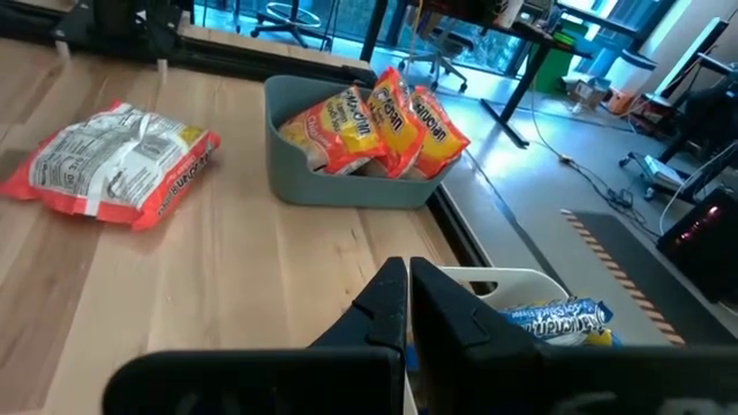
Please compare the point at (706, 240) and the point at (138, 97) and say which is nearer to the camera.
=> the point at (138, 97)
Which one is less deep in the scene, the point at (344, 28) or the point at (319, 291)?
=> the point at (319, 291)
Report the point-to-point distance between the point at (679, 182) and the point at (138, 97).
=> 3.70 m
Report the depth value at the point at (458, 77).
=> 3.61 m
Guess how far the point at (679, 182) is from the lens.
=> 2.96 m
